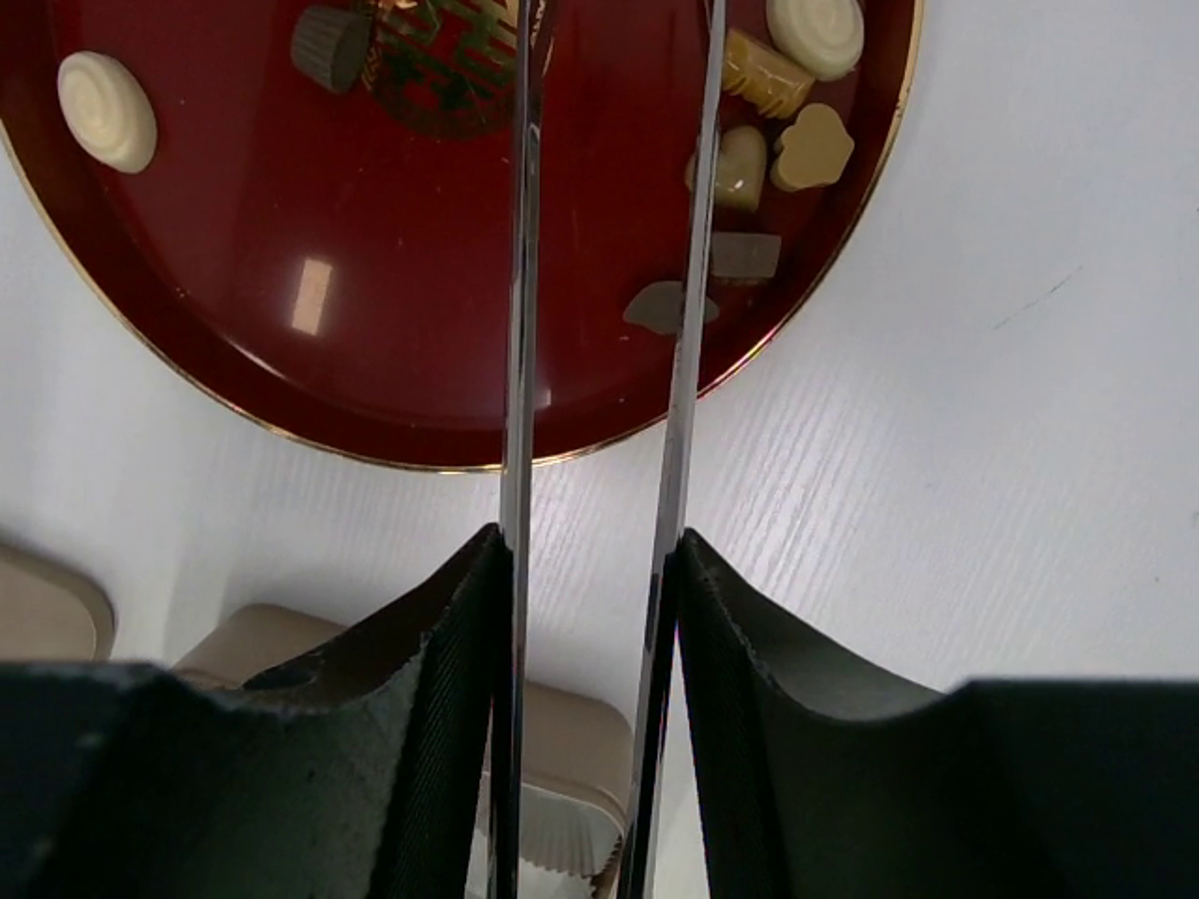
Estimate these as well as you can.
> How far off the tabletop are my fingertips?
About 13.6 cm.
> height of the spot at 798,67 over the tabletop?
About 1.9 cm.
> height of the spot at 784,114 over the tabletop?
About 1.8 cm.
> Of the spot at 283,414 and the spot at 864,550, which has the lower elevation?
The spot at 864,550.
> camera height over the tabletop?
About 27.6 cm.
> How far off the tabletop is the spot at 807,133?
About 2.0 cm.
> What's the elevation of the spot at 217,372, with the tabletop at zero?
About 1.9 cm.
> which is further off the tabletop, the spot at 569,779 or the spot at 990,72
The spot at 569,779.
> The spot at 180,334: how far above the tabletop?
About 1.6 cm.
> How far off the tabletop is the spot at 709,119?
About 1.5 cm.
